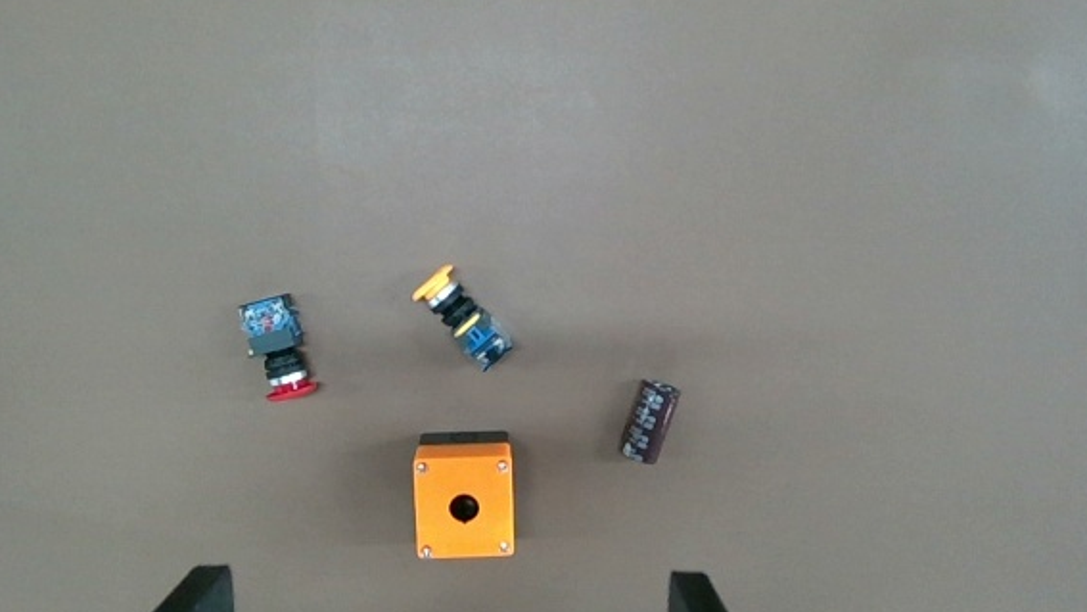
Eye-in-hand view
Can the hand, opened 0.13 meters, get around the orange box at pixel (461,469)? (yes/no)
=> Yes
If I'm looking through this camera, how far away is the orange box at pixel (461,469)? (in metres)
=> That's 0.540 meters.
